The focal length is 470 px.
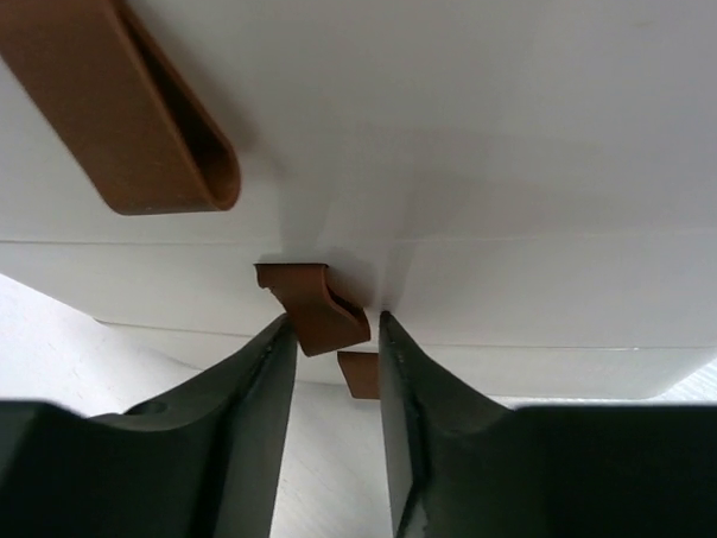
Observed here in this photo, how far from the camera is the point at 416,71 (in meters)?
0.063

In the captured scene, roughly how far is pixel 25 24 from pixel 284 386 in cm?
9.1

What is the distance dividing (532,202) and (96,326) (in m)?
0.303

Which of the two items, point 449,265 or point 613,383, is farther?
point 613,383

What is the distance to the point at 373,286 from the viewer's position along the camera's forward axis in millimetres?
126

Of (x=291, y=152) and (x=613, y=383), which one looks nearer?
(x=291, y=152)

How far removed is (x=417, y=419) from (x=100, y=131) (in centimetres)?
6.5

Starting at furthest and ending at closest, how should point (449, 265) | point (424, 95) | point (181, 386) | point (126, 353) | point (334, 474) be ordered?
point (126, 353)
point (334, 474)
point (449, 265)
point (181, 386)
point (424, 95)

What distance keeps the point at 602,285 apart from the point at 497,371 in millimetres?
81

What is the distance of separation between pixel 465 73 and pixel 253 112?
3.3 centimetres

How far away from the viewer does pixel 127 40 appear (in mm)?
60

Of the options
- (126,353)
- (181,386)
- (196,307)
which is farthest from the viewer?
(126,353)

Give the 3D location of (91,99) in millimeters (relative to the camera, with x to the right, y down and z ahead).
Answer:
(-38, -24, 65)

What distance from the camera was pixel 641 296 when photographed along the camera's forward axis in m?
0.112

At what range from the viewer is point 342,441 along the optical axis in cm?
23.1

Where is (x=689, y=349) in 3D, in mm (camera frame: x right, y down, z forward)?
(100, 25, 140)

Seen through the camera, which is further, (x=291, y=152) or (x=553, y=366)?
(x=553, y=366)

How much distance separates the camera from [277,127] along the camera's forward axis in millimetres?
75

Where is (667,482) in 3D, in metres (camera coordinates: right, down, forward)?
(0.021, 0.014, 0.030)

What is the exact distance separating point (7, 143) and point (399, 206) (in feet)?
0.248

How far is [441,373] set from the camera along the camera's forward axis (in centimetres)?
9.6

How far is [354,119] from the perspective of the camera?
0.072 meters

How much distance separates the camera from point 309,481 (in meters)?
0.226
